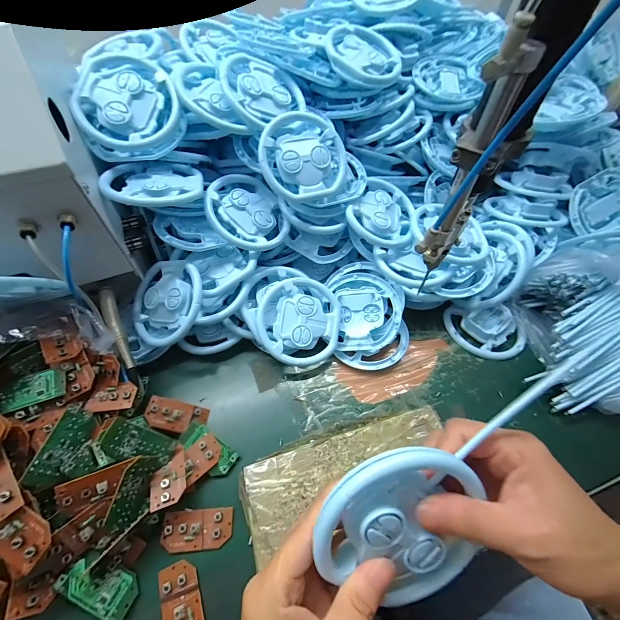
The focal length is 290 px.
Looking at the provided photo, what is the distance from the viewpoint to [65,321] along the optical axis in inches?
11.78

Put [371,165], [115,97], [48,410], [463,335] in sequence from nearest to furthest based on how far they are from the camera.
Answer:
[48,410] → [115,97] → [463,335] → [371,165]

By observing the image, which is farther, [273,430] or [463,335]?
[463,335]

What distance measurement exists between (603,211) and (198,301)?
0.535 metres

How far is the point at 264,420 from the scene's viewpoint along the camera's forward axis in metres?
0.321

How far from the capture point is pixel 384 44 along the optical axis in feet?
1.303

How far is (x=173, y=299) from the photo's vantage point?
32.6 cm

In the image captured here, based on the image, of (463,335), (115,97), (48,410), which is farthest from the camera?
(463,335)

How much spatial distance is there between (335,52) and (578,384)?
19.11 inches

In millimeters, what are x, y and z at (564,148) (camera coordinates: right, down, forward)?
(334, -212, 383)

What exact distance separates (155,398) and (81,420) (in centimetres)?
6.2

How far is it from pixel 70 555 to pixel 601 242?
2.018ft

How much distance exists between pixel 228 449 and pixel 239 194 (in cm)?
29.0

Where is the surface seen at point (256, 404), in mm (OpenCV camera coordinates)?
(-61, 107, 331)

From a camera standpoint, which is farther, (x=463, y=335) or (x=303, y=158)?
(x=463, y=335)

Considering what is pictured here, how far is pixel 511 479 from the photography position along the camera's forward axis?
17.3cm

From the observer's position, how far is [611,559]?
0.485ft

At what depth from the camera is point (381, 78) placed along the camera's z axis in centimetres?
38.3

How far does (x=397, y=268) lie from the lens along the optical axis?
37.8cm

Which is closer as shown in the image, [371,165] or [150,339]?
[150,339]

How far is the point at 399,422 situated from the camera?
301 millimetres

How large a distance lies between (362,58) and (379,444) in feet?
1.525

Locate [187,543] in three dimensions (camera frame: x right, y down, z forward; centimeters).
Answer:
(-10.6, 20.3, 25.4)
